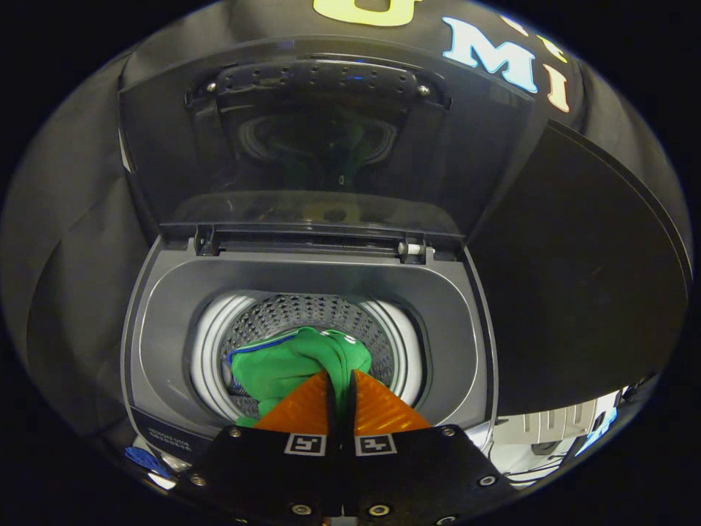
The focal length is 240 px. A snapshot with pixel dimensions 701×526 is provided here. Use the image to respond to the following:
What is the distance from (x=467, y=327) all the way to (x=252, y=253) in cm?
24.4

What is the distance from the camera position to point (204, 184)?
0.590 feet

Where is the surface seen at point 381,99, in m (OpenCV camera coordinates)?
(0.022, -0.132, 0.129)

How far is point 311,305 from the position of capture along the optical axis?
282 mm

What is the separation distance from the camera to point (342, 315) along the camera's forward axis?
0.283 meters

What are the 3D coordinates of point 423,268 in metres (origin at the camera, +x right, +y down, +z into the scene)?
(0.079, 0.006, 0.250)

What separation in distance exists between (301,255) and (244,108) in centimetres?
17.2

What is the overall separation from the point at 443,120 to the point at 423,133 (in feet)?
0.071

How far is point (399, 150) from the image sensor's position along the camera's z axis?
6.67 inches

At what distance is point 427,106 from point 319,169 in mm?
106

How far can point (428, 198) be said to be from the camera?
212 mm

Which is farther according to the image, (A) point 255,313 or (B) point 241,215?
(A) point 255,313

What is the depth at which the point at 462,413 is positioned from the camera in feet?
0.539

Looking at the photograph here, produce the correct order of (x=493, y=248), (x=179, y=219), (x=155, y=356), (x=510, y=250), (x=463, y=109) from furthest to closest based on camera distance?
(x=493, y=248), (x=510, y=250), (x=179, y=219), (x=155, y=356), (x=463, y=109)

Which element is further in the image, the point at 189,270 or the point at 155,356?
the point at 189,270

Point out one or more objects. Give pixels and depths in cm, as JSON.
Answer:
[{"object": "single washing machine", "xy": [167, 350], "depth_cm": 17.9}]

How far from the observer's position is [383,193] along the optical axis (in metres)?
0.207

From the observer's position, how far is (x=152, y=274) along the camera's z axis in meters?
0.201
